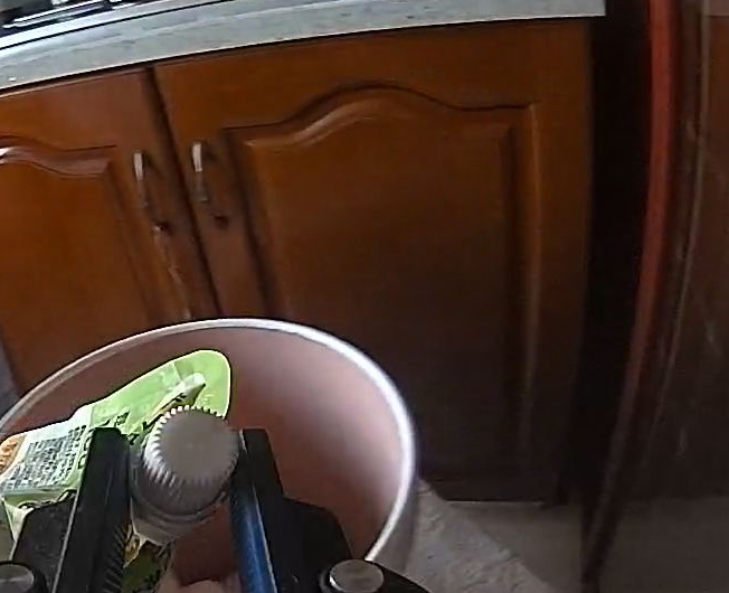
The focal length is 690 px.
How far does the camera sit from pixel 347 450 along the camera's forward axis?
1.155 feet

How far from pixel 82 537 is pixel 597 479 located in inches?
35.22

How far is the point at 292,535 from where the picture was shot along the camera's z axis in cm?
9.1

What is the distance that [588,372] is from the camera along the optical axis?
0.877 metres

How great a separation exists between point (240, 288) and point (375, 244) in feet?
0.593

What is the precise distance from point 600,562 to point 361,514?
2.051ft

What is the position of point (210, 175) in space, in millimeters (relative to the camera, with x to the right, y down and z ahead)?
(-168, -135, 741)

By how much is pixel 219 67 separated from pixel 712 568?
0.798 m

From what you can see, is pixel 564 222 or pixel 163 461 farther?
pixel 564 222

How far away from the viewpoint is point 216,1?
0.672m

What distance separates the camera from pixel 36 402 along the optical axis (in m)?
0.316

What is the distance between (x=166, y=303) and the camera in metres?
0.858

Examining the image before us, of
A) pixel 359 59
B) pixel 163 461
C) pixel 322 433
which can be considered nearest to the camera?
pixel 163 461

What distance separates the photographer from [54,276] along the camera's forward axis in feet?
2.826

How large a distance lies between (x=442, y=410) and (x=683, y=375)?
1.157ft

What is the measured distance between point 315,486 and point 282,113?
43.3cm

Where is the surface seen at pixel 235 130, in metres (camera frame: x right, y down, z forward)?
(-0.133, -0.176, 0.708)

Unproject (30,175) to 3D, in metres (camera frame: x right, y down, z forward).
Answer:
(-0.406, -0.151, 0.767)

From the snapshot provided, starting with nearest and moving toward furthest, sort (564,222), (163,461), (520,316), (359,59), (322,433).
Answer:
1. (163,461)
2. (322,433)
3. (359,59)
4. (564,222)
5. (520,316)

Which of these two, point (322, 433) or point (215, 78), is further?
point (215, 78)

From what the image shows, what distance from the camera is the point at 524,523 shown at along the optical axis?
997 millimetres

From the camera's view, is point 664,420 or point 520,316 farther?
point 520,316

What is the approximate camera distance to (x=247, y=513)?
97mm
